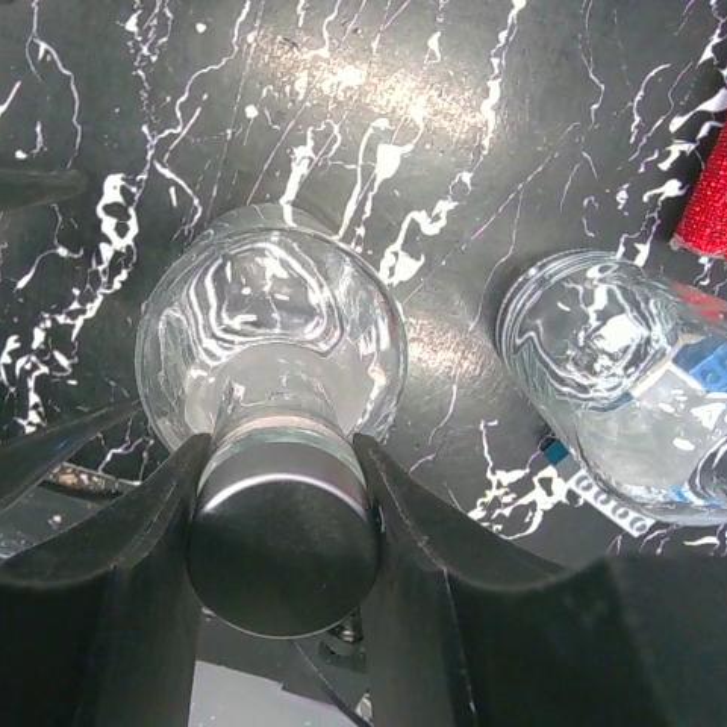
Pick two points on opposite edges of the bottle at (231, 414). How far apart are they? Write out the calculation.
Physical size ≈ 7.6 cm
Opposite edges: (143, 401), (380, 436)
Size in the image = √((380 − 143)² + (436 − 401)²) = 240 px
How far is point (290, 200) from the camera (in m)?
0.34
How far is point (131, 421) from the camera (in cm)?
40.1
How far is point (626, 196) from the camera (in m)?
0.33
